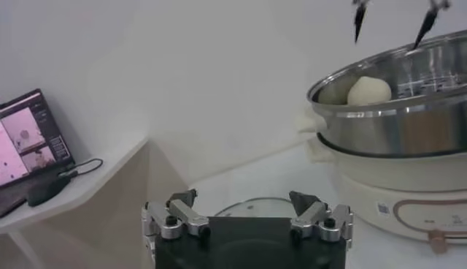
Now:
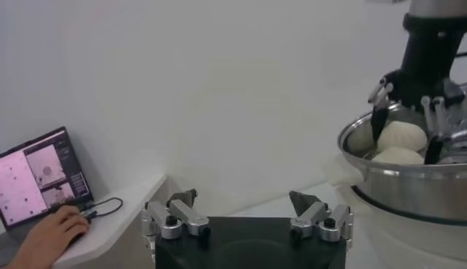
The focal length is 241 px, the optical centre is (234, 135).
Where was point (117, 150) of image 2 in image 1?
[97, 113]
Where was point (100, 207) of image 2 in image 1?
[81, 167]
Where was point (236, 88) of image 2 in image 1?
[215, 49]
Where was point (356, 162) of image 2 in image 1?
[322, 110]
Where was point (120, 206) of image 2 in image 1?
[100, 165]
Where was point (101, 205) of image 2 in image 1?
[81, 166]
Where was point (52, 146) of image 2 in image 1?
[27, 109]
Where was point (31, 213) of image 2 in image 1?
[12, 177]
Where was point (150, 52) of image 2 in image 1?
[126, 10]
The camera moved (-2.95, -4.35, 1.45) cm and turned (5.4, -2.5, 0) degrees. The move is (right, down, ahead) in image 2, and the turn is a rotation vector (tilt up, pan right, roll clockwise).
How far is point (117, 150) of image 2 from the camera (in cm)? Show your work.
In image 1: (97, 113)
Lens distortion: small
Corrected for the turn = (97, 113) rotated by (-5.4, 2.5, 0) degrees = (111, 136)
Parallax in y = 136 - 150 = -14 px
Pixels from centre = 136 - 135 = 1 px
Depth = (focal length * move down - pixels from centre * move ahead) / parallax = (241 * (-4.35) - 1 * 1.45) / (-14) = (-1048.35 - 1.45) / (-14) = -1049.8 / (-14) = 75.0 cm
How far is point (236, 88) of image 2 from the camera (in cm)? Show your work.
In image 1: (215, 49)
Lens distortion: small
Corrected for the turn = (215, 49) rotated by (-5.4, 2.5, 0) degrees = (226, 74)
Parallax in y = 74 - 88 = -14 px
Pixels from centre = 74 - 135 = -61 px
Depth = (focal length * move down - pixels from centre * move ahead) / parallax = (241 * (-4.35) - (-61) * 1.45) / (-14) = (-1048.35 - (-88.45)) / (-14) = -959.9 / (-14) = 68.6 cm
